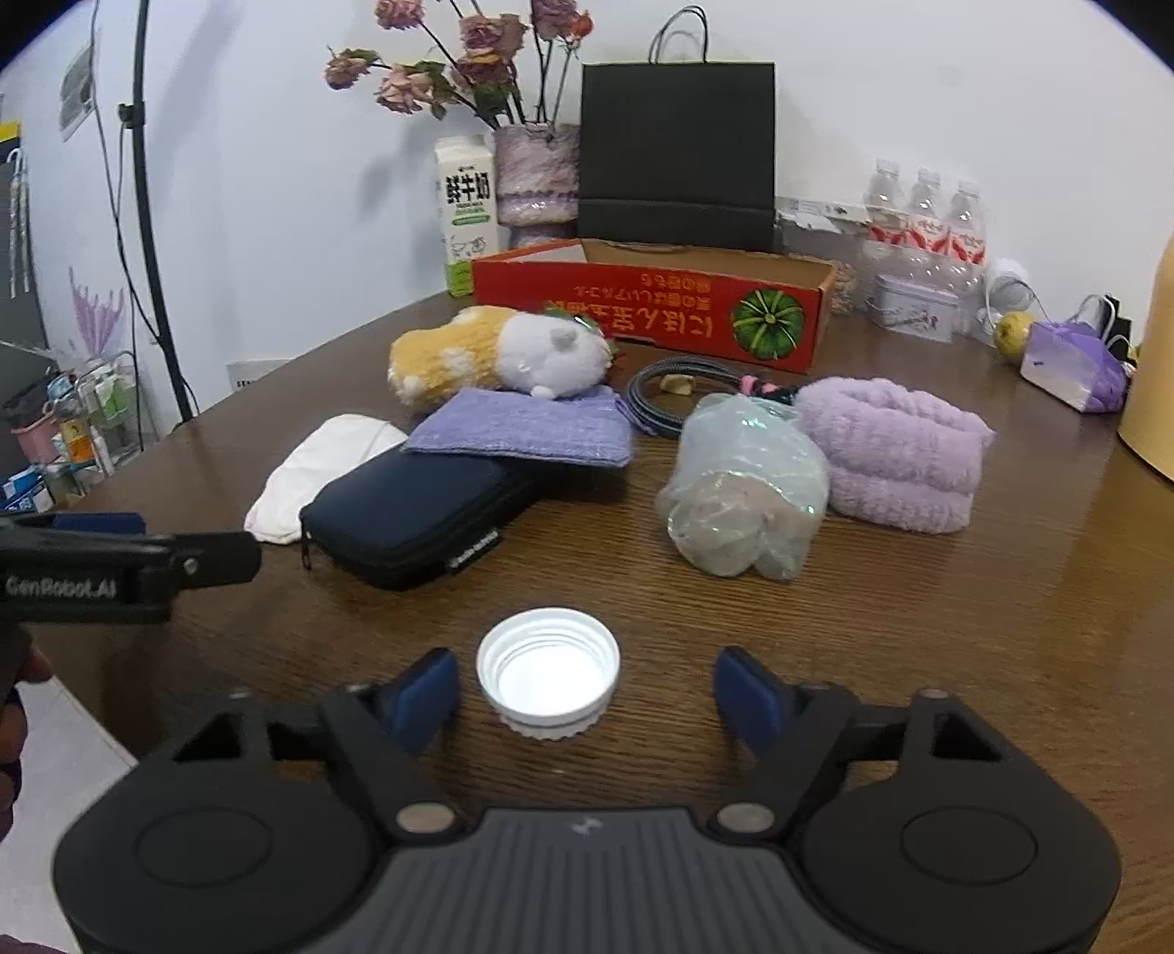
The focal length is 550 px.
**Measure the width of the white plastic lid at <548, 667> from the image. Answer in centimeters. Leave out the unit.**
4.0

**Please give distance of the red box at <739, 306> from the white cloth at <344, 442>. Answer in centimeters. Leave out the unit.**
30.7

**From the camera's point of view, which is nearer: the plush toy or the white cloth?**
white cloth

